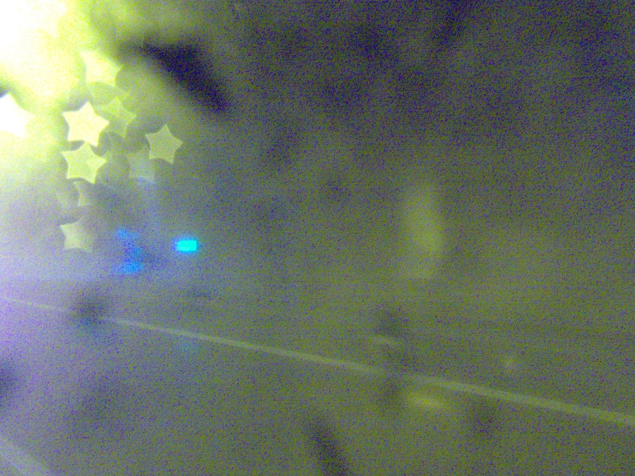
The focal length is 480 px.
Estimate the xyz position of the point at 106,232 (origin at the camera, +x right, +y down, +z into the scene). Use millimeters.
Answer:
(-8069, -216, 18321)

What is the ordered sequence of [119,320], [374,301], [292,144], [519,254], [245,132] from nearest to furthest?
[519,254], [119,320], [374,301], [292,144], [245,132]

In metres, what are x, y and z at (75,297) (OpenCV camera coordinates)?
(-6.91, 1.66, 13.66)

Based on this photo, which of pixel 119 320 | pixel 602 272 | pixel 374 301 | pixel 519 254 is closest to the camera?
pixel 602 272

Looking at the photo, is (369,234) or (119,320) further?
(369,234)

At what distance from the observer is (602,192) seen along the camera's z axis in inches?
306

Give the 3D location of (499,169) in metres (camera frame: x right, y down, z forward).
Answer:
(3.28, -1.20, 8.83)

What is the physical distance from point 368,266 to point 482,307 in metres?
2.66

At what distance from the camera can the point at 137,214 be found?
16898mm

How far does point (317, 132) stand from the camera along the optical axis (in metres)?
11.2

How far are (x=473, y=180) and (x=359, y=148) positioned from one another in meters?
2.63

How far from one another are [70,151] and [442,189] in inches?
570

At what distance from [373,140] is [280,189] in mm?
3058

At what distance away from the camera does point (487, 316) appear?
334 inches

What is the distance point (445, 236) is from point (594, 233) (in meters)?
2.53

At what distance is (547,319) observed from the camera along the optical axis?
26.4 feet

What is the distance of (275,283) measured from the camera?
1229 cm

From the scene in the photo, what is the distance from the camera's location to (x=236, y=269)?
13.4 m

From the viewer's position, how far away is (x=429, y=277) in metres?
9.55

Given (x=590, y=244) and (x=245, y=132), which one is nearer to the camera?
(x=590, y=244)

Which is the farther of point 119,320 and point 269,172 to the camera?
point 269,172

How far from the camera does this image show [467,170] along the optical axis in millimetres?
9161

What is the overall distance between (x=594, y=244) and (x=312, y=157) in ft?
20.1
